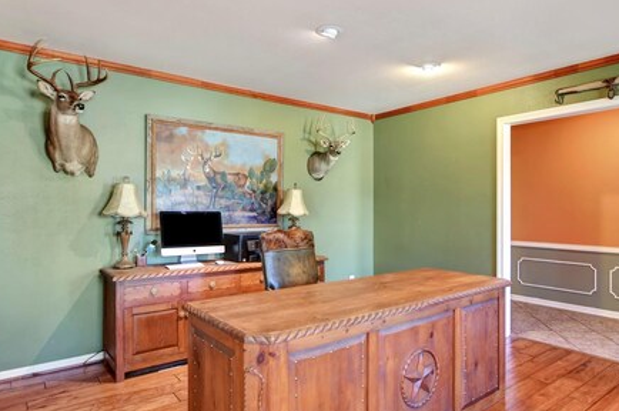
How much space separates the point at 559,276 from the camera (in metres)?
4.86

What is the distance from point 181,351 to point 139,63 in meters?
2.44

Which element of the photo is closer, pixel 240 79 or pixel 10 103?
pixel 10 103

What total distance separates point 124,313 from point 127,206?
84 centimetres

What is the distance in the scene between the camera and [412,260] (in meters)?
4.91

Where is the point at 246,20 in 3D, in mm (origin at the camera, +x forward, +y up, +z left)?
(2734, 1215, 403)

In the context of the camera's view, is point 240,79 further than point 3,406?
Yes

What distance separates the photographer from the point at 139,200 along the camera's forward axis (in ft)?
12.3

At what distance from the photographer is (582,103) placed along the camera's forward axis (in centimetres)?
328

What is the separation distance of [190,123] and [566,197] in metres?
4.47

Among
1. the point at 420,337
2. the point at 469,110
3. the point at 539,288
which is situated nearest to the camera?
the point at 420,337

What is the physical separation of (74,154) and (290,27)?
1.97m

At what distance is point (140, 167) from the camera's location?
3817mm

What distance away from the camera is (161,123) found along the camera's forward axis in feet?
12.8

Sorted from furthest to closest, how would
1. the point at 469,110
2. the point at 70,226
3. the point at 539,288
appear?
1. the point at 539,288
2. the point at 469,110
3. the point at 70,226

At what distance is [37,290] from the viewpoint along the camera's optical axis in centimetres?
343

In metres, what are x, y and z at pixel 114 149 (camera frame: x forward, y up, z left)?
(3.70, 0.49, 1.64)

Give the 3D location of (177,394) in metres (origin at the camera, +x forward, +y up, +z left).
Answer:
(2.99, -1.31, 0.90)

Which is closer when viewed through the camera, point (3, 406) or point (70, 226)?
point (3, 406)

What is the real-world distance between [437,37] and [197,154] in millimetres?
2436

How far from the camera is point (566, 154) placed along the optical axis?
4831 mm

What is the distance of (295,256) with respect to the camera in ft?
9.30

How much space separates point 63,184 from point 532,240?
5233 mm
